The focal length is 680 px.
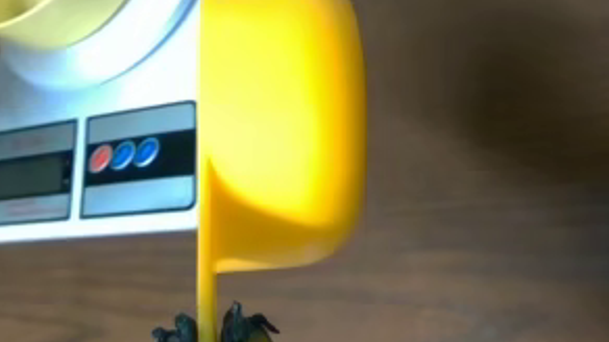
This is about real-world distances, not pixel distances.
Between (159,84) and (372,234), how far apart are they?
0.131 m

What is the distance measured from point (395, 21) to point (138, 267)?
173mm

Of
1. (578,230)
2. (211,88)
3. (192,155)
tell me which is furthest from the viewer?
(192,155)

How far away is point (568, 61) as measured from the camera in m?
0.299

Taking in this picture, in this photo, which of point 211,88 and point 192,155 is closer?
point 211,88

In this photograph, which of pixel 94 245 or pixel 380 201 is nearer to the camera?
pixel 380 201

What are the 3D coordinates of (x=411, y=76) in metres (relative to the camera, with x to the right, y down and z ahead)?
(0.047, -0.044, 0.320)

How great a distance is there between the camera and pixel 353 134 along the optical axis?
0.347ft

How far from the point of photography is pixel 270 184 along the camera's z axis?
10.1 cm

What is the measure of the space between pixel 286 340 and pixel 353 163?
201 millimetres

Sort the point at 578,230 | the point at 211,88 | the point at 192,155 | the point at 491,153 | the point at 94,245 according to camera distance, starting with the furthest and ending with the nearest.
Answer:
the point at 94,245, the point at 192,155, the point at 491,153, the point at 578,230, the point at 211,88

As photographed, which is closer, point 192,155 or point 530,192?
point 530,192

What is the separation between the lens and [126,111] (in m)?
0.341

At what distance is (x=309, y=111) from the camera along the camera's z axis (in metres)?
0.101

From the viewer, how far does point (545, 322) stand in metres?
0.265

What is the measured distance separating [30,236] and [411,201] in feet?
0.640

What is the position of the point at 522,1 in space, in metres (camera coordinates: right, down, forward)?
(0.095, -0.076, 0.316)

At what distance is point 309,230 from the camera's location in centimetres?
10.5

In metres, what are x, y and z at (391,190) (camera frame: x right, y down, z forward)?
(0.036, 0.008, 0.303)

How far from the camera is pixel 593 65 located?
29.5 cm

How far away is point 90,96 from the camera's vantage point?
0.353 metres

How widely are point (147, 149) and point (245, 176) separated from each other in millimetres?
241

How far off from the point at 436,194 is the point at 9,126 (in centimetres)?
23.7
